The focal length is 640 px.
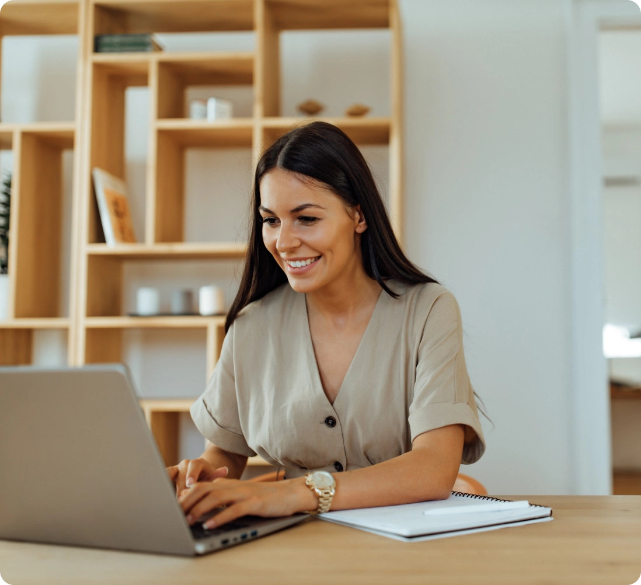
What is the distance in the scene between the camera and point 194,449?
275 centimetres

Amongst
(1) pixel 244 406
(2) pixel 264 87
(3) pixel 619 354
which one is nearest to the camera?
(1) pixel 244 406

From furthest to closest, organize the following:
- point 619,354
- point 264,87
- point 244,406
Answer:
point 619,354 → point 264,87 → point 244,406

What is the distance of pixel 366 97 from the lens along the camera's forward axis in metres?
2.81

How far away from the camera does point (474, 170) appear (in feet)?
9.02

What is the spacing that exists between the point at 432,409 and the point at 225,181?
1.88m

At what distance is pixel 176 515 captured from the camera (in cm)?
71

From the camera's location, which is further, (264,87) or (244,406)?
(264,87)

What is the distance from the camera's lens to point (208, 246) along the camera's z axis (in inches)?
95.0

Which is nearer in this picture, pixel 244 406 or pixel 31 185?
pixel 244 406

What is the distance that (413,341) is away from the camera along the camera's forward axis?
1.37 metres

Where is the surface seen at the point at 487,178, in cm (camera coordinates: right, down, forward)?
(71, -48, 274)

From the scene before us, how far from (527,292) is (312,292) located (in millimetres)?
1480

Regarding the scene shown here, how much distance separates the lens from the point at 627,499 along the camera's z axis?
3.55 ft

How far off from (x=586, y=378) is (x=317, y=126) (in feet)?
5.79

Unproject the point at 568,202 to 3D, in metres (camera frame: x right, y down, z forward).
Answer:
(1.04, -0.38, 2.70)

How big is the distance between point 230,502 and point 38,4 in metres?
2.39

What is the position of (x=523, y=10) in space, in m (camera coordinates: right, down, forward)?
(0.87, -1.20, 2.76)

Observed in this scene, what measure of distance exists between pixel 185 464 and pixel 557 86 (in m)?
2.35

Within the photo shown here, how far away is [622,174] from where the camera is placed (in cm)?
306

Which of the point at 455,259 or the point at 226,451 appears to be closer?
the point at 226,451

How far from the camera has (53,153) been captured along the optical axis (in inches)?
110

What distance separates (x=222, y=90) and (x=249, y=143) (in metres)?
0.28
